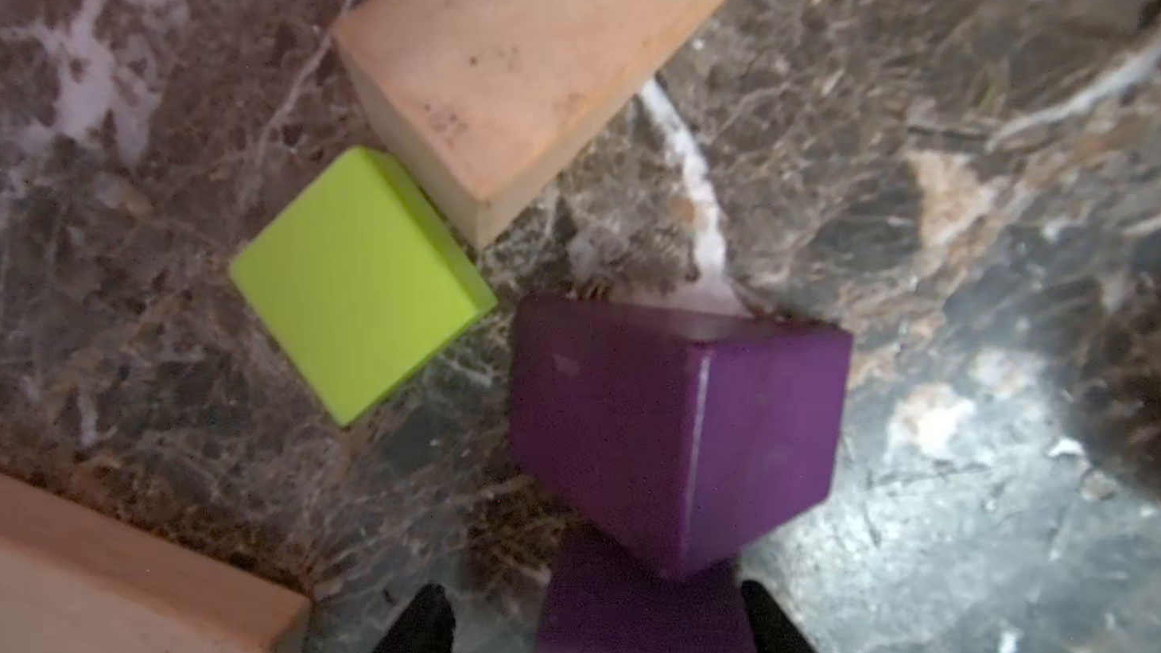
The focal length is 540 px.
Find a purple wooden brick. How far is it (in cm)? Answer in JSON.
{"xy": [674, 412], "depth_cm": 6.7}
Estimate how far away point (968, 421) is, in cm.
9.0
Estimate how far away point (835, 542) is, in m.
0.095
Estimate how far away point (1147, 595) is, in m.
0.091
